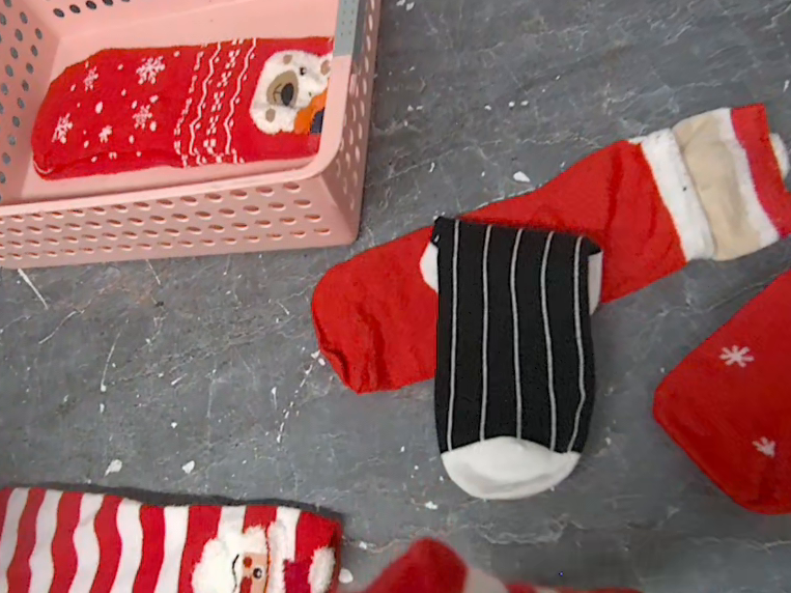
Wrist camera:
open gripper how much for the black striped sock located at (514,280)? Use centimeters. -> 7.6
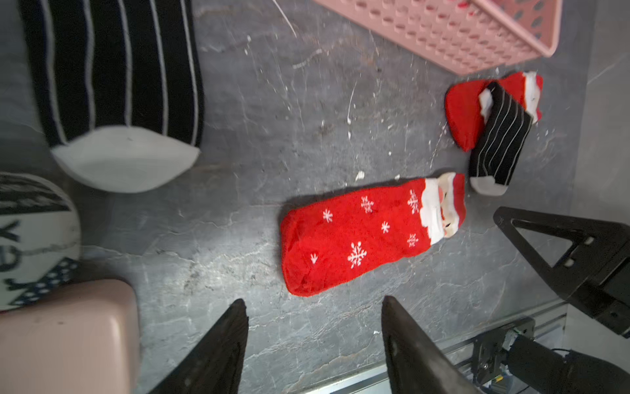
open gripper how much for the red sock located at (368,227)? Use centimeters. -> 8.0
